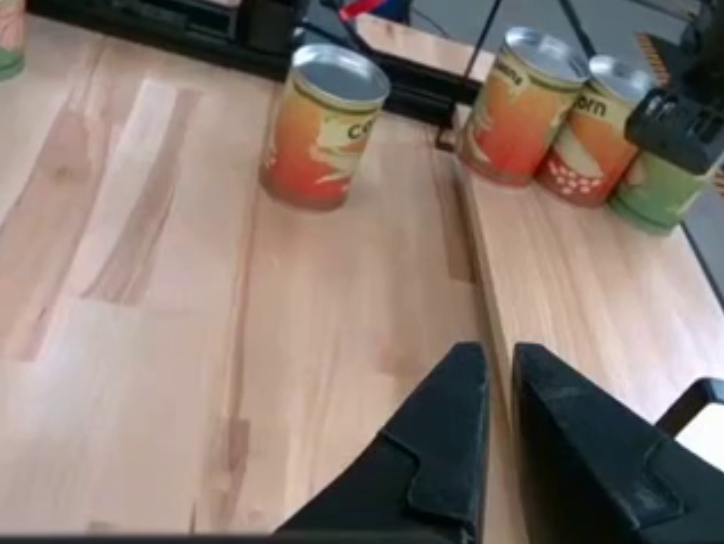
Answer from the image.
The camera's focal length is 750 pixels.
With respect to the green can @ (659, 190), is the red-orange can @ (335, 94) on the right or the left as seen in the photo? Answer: left
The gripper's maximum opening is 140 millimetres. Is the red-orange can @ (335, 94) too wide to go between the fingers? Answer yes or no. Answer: no
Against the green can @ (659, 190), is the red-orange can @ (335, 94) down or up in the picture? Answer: up
